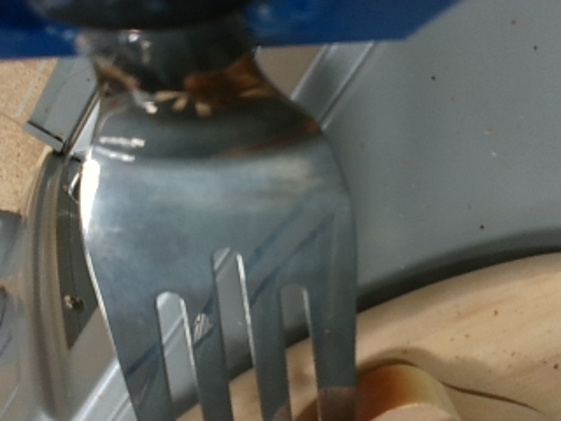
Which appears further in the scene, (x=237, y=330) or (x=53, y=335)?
(x=53, y=335)

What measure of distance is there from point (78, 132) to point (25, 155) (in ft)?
0.33

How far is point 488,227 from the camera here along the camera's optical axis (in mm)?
146

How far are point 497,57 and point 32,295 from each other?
174 mm

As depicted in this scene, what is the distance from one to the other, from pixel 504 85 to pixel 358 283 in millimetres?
62

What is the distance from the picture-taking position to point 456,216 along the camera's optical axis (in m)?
0.14

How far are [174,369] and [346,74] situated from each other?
90mm

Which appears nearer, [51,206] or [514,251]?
[514,251]

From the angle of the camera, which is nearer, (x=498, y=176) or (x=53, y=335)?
(x=498, y=176)

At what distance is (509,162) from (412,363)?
0.06m

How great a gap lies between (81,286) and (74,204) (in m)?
0.06

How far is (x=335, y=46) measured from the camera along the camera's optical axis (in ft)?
0.38

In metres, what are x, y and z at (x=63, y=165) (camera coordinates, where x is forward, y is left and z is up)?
(0.275, 0.115, 0.022)

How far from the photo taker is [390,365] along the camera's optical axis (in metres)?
0.13

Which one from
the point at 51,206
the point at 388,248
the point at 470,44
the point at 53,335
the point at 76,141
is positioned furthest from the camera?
the point at 76,141

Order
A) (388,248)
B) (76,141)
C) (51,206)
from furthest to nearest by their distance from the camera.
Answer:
(76,141) → (51,206) → (388,248)

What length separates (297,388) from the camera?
0.14 m

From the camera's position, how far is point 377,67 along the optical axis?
0.12m

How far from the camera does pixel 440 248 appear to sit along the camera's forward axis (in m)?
0.15

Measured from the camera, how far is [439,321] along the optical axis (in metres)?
0.14

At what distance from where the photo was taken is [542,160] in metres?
0.14

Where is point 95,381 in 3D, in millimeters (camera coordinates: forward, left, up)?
(154, 55, -49)

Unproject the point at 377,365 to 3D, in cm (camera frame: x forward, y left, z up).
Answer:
(13.6, -2.3, -4.0)
